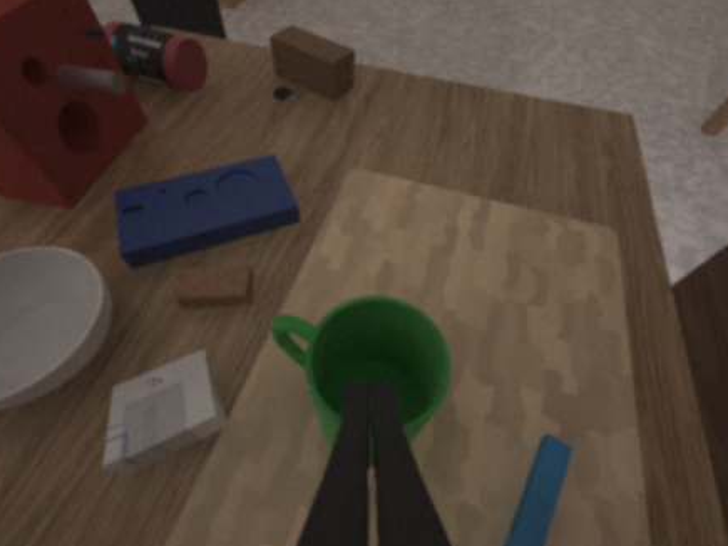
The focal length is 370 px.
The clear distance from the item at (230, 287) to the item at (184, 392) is 0.035 meters.
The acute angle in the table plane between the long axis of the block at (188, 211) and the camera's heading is 64°.
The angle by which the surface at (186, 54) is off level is 89°.
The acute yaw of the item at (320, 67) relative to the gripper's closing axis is 36°.
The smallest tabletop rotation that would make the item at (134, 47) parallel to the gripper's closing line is 21°.
